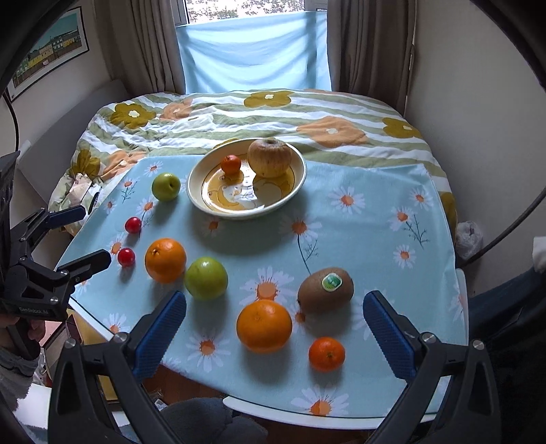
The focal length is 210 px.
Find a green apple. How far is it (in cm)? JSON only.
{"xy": [205, 278], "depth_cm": 21.7}
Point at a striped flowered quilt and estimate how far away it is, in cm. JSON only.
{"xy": [239, 113], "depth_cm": 92.0}
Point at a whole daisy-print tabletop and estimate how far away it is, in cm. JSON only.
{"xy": [375, 219], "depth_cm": 30.1}
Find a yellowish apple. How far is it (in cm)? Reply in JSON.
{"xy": [270, 158], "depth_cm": 30.4}
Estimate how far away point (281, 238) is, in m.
0.294
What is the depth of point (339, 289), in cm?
21.0
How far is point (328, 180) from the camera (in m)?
0.355
